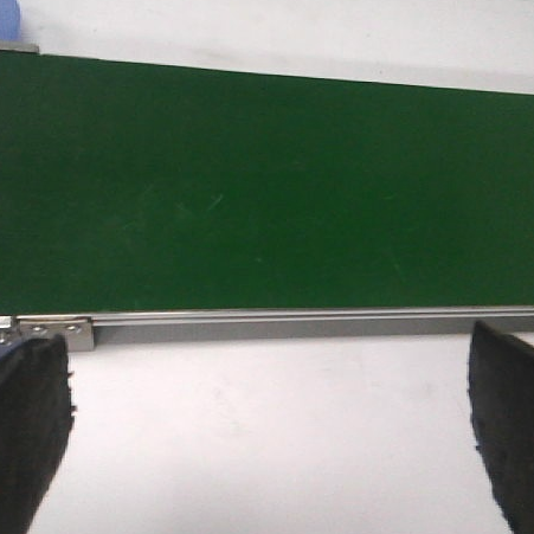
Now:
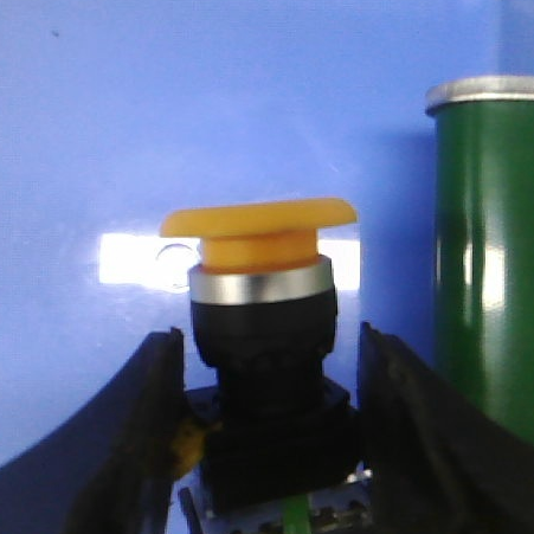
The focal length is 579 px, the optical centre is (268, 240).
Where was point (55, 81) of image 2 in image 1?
out of view
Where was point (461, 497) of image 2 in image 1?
on the gripper
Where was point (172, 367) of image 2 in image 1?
on the gripper
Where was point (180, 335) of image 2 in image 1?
on the gripper
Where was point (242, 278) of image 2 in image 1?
out of view
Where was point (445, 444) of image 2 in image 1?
on the gripper
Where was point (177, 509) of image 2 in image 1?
out of view
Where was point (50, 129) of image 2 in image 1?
out of view
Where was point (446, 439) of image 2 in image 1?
on the gripper
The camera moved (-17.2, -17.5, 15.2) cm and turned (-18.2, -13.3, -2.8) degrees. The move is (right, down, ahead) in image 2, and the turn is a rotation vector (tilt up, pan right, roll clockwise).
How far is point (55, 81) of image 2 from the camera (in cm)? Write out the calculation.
Match in image 1: out of view, so can't triangulate
Depth ~ 20.7 cm
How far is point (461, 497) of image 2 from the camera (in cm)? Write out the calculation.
Match in image 1: it moves with the camera, so can't triangulate
Depth ~ 7.2 cm
